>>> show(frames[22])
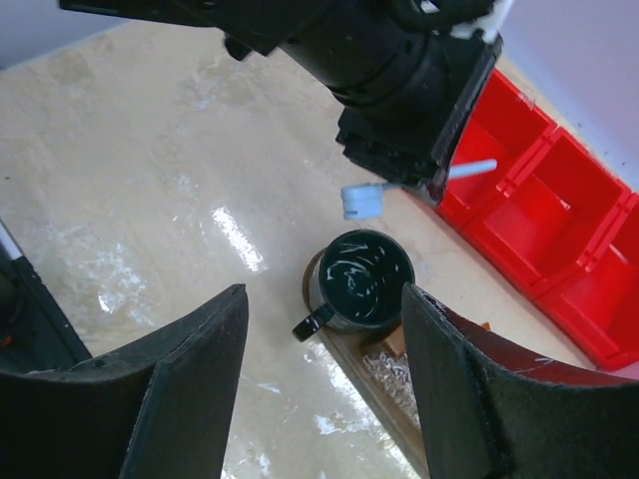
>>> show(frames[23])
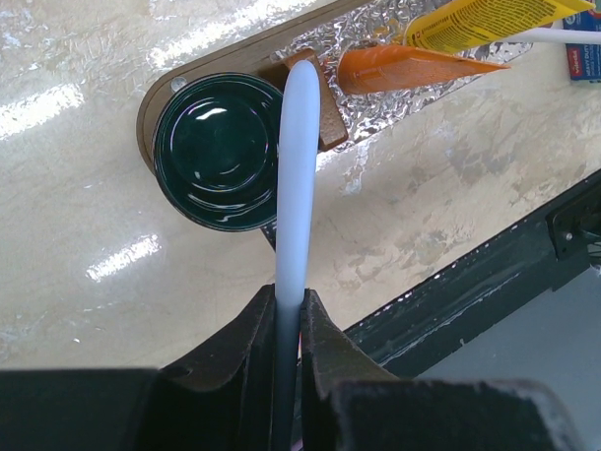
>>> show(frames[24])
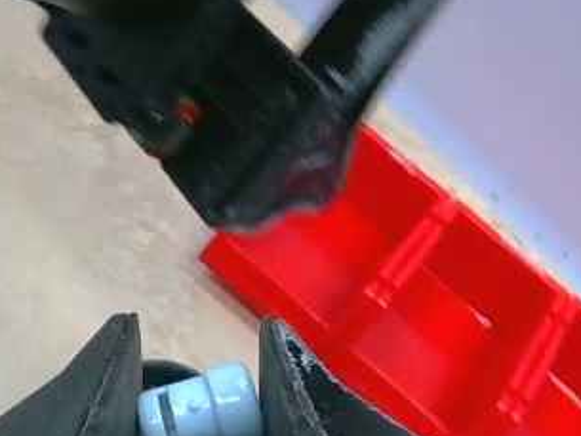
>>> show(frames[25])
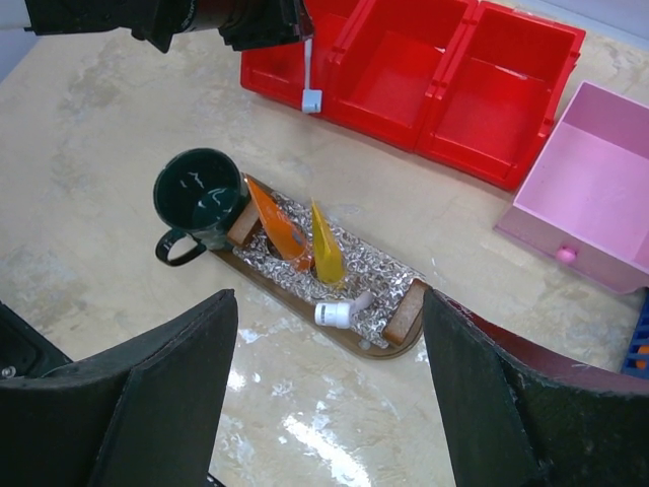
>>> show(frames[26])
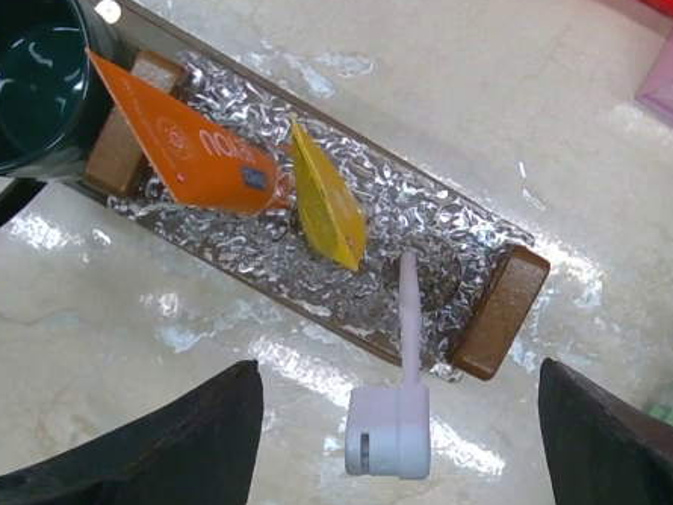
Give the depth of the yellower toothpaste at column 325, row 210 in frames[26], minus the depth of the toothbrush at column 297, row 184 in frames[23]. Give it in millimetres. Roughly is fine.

70 mm

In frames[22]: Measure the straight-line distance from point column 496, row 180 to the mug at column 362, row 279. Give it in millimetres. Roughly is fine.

214 mm

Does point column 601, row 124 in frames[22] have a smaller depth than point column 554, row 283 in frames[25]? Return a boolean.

False

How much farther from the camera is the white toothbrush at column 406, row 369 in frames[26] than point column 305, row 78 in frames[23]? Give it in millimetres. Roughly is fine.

78 mm

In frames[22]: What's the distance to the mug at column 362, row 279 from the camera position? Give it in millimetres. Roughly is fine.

418 mm

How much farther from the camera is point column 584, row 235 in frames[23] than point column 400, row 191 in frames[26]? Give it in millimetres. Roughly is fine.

214 mm

